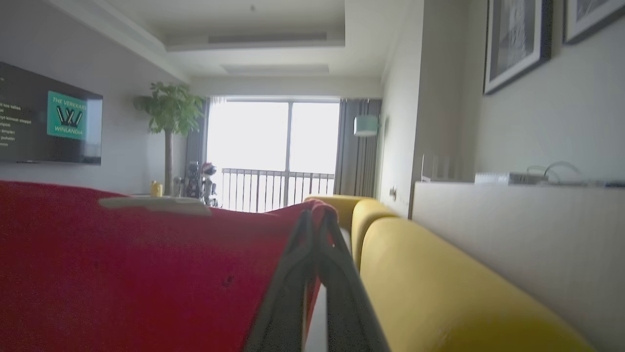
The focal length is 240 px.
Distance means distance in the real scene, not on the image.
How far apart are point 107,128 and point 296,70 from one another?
83.55 inches

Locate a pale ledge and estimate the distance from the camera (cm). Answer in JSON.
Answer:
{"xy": [512, 234], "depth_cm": 61.1}

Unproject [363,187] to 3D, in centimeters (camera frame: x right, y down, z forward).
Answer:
(63.4, 15.9, 307.7)

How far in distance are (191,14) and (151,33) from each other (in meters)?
0.60

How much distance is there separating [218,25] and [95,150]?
1708 millimetres

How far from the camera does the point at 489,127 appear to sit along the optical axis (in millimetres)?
1113

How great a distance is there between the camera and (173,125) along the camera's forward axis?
266.4cm

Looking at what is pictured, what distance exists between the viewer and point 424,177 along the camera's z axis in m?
1.46

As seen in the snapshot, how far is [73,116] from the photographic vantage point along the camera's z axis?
76.70 inches

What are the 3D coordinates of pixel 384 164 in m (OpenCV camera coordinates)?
(0.717, -0.100, 2.472)

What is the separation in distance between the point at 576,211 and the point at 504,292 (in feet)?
0.68

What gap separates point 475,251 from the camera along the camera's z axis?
2.543 ft

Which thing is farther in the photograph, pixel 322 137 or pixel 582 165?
pixel 322 137

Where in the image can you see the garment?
[121,273]

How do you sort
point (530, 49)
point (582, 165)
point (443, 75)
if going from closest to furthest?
point (582, 165) < point (530, 49) < point (443, 75)

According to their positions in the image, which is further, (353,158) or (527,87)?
(353,158)

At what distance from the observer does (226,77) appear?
327.1 centimetres

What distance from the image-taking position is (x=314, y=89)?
313.0cm

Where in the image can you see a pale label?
(156,204)

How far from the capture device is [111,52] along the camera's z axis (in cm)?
223.5
